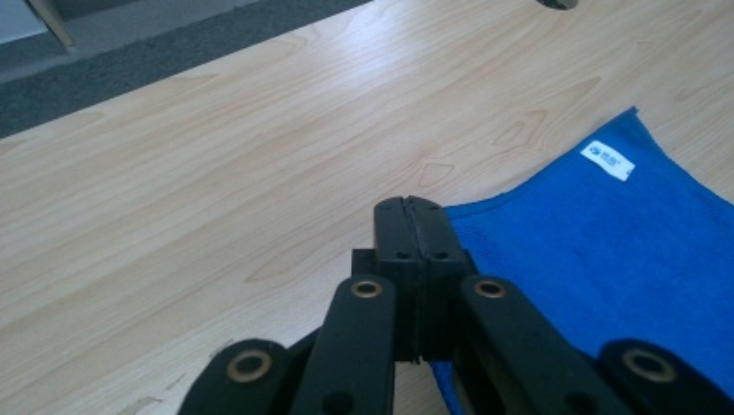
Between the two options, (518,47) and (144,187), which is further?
(518,47)

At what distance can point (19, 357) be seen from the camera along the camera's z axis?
0.618 ft

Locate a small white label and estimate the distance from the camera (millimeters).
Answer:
(608, 159), 270 millimeters

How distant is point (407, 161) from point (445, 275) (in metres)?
0.186

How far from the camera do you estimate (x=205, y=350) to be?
7.71 inches

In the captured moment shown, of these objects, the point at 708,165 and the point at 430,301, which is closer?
the point at 430,301

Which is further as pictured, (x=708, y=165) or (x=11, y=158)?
(x=708, y=165)

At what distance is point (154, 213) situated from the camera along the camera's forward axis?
0.232 metres

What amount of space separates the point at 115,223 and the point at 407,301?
8.54 inches

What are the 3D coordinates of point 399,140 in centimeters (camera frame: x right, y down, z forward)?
(2.3, -4.8, 27.2)

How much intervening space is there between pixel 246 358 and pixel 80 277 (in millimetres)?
208

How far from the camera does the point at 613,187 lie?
0.850 ft

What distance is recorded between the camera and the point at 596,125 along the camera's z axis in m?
0.293

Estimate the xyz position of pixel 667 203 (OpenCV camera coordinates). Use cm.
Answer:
(20.6, -0.3, 25.6)

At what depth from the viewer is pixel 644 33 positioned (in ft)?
1.166

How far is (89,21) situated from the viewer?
3.813 feet

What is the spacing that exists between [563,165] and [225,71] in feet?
0.868

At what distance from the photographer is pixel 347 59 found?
311 millimetres

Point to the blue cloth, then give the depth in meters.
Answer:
(608,251), 0.236 meters
